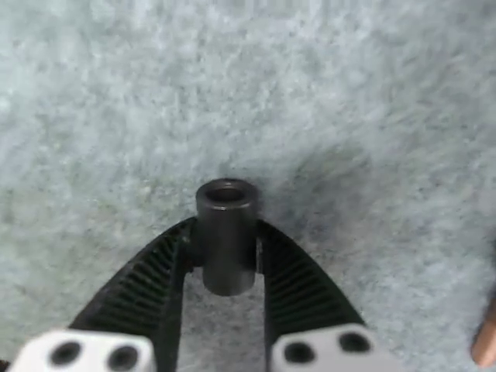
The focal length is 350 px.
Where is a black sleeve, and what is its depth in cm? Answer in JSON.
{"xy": [226, 256], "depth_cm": 11.2}
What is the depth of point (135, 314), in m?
0.088
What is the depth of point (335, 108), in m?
0.105
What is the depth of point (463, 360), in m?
0.166
